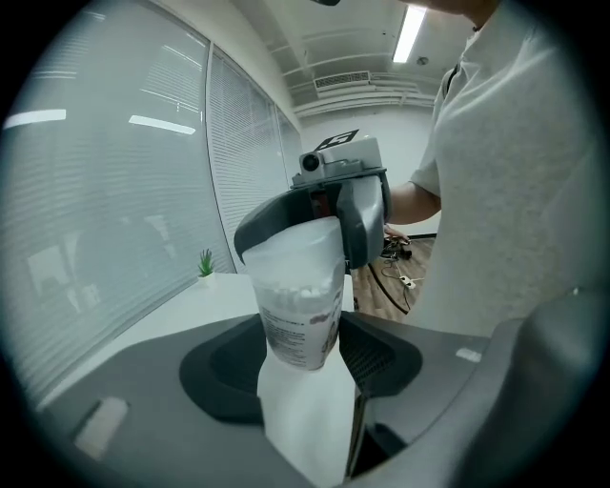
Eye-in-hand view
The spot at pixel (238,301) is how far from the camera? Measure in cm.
36.7

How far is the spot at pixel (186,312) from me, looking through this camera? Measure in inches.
12.7

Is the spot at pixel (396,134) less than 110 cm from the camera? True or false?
False

